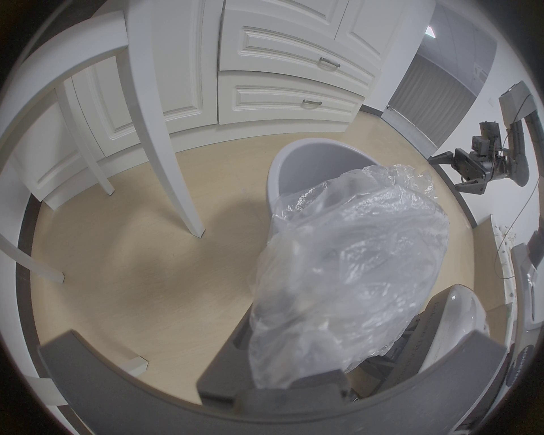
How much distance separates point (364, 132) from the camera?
95.1 centimetres

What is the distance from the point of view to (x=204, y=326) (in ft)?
0.767

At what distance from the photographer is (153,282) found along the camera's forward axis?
25.0 centimetres

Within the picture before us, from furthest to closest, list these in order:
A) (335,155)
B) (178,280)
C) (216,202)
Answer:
(216,202)
(178,280)
(335,155)

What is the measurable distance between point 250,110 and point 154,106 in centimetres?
45.4

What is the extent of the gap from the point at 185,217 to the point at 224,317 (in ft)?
0.688

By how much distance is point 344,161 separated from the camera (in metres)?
0.215

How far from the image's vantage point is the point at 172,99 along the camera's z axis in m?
0.293

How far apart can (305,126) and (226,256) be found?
2.254ft

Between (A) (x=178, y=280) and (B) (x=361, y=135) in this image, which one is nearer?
(A) (x=178, y=280)

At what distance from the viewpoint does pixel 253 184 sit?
0.439 m

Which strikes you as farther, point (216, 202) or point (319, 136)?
point (319, 136)

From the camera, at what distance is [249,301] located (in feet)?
0.911

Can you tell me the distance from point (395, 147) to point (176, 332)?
1.801 metres

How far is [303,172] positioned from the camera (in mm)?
208

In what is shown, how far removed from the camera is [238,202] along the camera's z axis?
1.298 feet

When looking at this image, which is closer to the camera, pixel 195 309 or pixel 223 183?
pixel 195 309

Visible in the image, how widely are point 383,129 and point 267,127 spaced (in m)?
1.581

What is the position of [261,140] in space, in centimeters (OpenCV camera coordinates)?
(-4.4, -32.5, 57.1)

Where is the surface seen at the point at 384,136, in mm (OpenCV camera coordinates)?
(1086, -790, 1088)

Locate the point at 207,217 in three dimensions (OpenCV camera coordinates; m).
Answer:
(-0.164, -0.002, 0.355)

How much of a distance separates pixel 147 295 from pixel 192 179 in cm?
33.5

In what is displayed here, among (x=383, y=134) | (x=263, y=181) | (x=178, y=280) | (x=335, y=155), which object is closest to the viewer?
(x=335, y=155)
